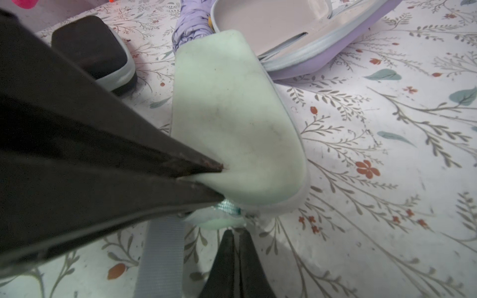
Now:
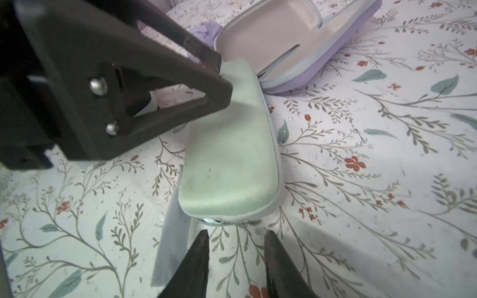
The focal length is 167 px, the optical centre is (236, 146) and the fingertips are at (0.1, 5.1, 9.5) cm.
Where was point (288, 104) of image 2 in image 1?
[291, 93]
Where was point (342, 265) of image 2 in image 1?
[352, 297]
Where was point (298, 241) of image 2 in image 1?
[297, 259]
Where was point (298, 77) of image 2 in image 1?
[309, 62]
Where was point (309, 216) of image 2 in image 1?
[312, 228]
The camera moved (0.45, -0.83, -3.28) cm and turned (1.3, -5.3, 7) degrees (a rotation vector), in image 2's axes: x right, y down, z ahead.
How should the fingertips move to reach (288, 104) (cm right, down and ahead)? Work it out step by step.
In image 1: (291, 93)
Lens distortion: small
With the camera's turn undone = (291, 93) rotated by (-1.3, 5.3, -7) degrees = (301, 88)
Shift in y = 88 − 104 = -16 px
Pixels from centre = 88 − 146 = -58 px
Depth = (focal length × move down − pixels from centre × move ahead) / shift = (167 × (-0.83) − (-58) × (-3.28)) / (-16) = (-138.61 − 190.24) / (-16) = -328.85 / (-16) = 20.6 cm
Right of the camera ≈ 6.4 cm
Down from the camera ≈ -4.8 cm
From the fingertips = (right, down, depth) − fingertips = (6.4, -4.8, 20.6) − (0.1, 5.1, 9.5) = (6.3, -9.9, 11.1) cm
Is that point where the fingertips would close? no
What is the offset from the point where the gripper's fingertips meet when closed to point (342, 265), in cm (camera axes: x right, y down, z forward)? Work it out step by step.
In image 1: (352, 297)
Lens distortion: small
With the camera's turn undone = (352, 297) rotated by (-1.3, 5.3, -7) degrees = (400, 299)
Shift in x = 400 − 342 = 58 px
Pixels from centre = 400 − 236 = 164 px
Depth = (focal length × move right − pixels from centre × move ahead) / shift = (167 × 0.45 − 164 × (-3.28)) / 58 = (75.15 − (-537.92)) / 58 = 613.07 / 58 = 10.6 cm
Right of the camera ≈ 6.8 cm
Down from the camera ≈ 7.1 cm
From the fingertips = (right, down, depth) − fingertips = (6.8, 7.1, 10.6) − (0.1, 5.1, 9.5) = (6.7, 2.0, 1.1) cm
Is that point where the fingertips would close? no
